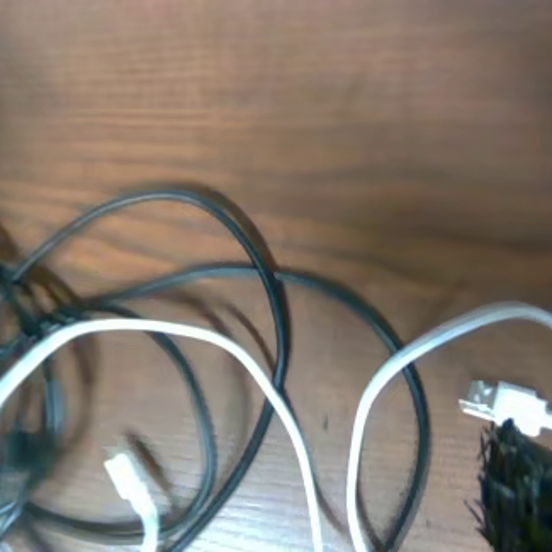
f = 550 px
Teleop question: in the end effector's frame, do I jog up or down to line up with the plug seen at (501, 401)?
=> down
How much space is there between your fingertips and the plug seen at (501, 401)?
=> 0.162m
